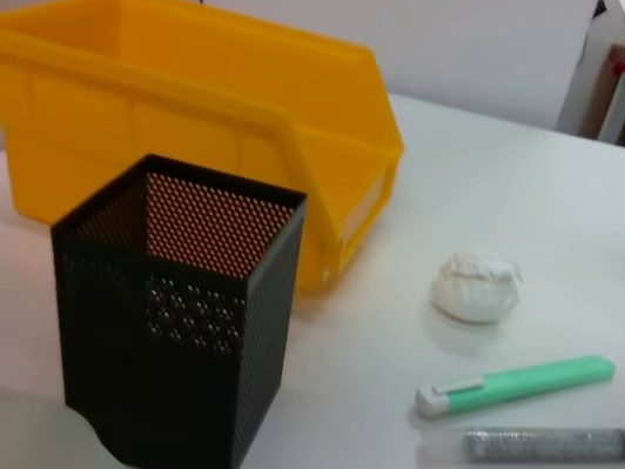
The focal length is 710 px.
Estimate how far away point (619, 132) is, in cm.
201.8
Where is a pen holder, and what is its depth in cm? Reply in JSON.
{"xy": [177, 330], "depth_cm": 25.5}
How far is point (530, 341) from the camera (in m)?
0.413
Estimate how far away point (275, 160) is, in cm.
35.5
